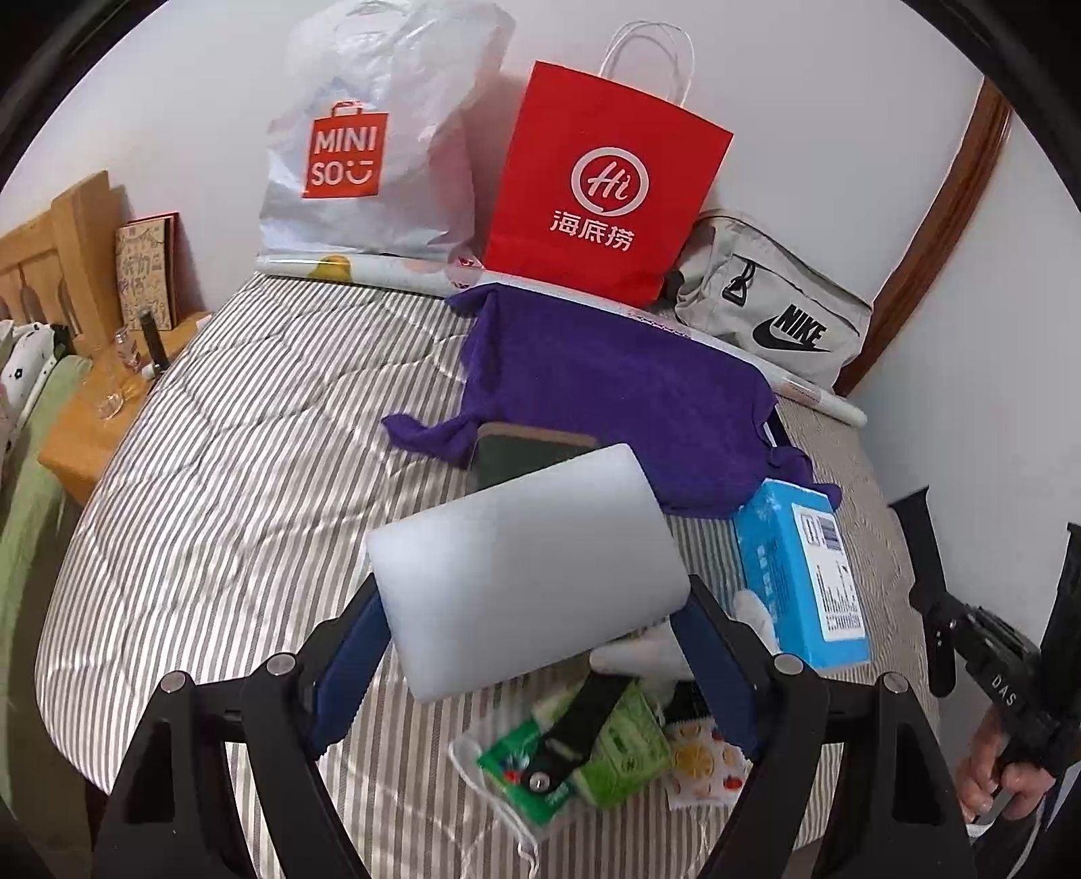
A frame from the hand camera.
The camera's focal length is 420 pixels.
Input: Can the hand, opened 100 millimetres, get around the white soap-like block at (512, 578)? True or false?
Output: True
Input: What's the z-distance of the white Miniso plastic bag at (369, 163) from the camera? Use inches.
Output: Approximately 11.5 inches
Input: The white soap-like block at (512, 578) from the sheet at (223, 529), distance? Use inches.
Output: Approximately 9.0 inches
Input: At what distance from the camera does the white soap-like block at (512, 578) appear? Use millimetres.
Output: Approximately 101 millimetres
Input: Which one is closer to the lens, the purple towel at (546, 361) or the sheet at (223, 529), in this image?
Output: The sheet
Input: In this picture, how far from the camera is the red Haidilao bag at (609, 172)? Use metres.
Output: Approximately 0.359 metres
